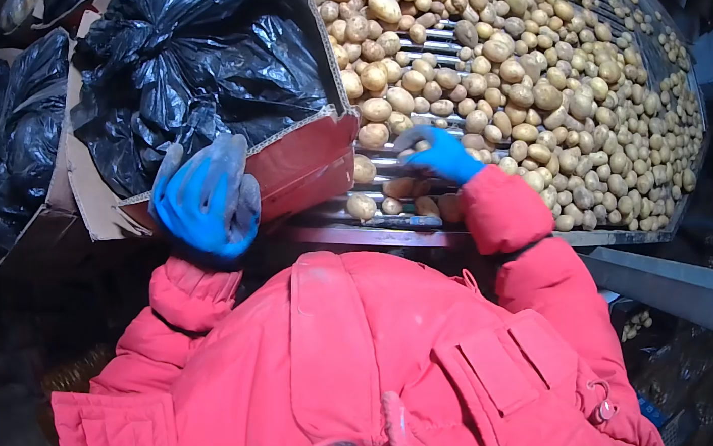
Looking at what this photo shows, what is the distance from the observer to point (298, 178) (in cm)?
31.1

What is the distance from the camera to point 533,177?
1.586 ft

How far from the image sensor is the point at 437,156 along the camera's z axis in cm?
42.1

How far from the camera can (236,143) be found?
23.2cm

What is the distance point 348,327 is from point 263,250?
461 mm

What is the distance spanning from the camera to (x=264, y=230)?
0.462 m

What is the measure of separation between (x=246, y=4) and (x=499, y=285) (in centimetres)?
45.0

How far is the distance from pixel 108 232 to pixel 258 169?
7.63 inches

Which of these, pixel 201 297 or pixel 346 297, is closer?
pixel 346 297

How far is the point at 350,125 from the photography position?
28.1 cm

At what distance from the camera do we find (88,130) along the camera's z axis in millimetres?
273

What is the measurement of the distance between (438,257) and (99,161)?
122.0cm

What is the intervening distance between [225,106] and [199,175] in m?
0.098

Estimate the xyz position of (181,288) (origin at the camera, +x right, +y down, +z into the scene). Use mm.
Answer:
(-172, 69, 271)

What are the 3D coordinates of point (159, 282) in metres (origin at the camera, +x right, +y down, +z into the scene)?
(-0.203, 0.066, 0.273)

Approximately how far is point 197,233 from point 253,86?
156 millimetres

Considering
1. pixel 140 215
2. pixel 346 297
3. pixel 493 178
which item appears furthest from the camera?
pixel 493 178

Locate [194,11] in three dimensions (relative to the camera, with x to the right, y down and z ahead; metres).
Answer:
(-0.174, -0.234, 0.250)

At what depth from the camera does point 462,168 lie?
41.0cm

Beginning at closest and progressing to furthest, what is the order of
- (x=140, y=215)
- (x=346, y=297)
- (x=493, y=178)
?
1. (x=346, y=297)
2. (x=140, y=215)
3. (x=493, y=178)

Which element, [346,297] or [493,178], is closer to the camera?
[346,297]

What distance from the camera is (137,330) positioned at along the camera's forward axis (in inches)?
10.37
